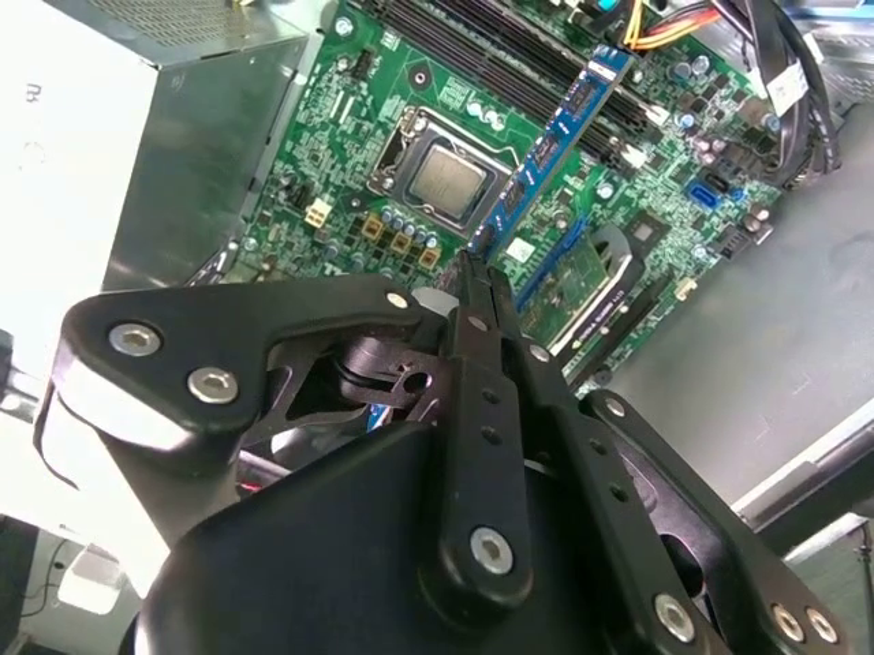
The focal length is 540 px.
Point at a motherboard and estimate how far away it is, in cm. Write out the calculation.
Pixel: (429, 101)
Edge pixels: (296, 108), (743, 247)
Size in the image = √((743 - 296)² + (247 - 108)²) = 468 px
Actual size ≈ 25.3 cm
Depth = focal length · actual size / size in the image = 540 · 25.3 / 468 = 29.2 cm
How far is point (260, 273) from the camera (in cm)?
33.1
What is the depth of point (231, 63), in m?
0.191
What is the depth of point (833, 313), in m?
0.229
